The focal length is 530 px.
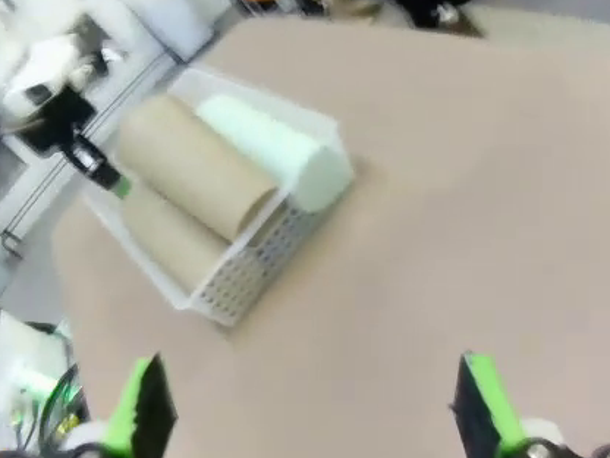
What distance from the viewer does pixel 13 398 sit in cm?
83.0

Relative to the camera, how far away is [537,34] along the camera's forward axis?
1.777 metres

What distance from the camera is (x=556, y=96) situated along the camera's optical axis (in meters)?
0.412

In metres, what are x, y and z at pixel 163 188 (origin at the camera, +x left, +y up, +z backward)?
(0.131, 0.037, -0.481)

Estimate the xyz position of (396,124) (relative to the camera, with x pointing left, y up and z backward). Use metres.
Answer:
(-0.092, 0.105, -0.521)

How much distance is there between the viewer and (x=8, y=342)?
81.8 cm

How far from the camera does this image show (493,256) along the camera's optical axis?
0.365 metres

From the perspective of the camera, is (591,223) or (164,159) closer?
(591,223)

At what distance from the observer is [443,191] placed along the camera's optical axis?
16.95 inches

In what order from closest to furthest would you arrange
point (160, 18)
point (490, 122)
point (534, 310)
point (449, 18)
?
point (534, 310)
point (490, 122)
point (449, 18)
point (160, 18)

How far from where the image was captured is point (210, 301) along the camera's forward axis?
1.469 ft

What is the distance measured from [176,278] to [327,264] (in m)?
0.140

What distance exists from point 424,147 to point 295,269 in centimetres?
16.2

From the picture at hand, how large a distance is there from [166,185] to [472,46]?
0.343m

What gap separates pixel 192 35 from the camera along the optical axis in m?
3.791

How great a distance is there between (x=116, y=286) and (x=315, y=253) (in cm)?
32.7

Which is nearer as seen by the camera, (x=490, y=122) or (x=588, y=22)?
(x=490, y=122)

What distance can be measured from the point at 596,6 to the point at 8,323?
2078 millimetres

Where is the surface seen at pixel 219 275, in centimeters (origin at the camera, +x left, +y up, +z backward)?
(7.2, -3.9, -44.2)

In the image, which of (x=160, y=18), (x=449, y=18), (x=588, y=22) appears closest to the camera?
(x=588, y=22)

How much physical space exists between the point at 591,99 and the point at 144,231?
0.428 metres

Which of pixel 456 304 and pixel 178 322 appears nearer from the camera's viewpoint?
pixel 456 304

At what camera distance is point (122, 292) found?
656 mm
